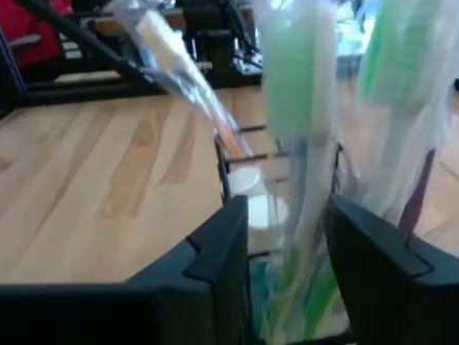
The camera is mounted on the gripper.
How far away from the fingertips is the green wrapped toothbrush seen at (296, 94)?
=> The green wrapped toothbrush seen at (296, 94) is located 4.0 centimeters from the end effector's fingertips.
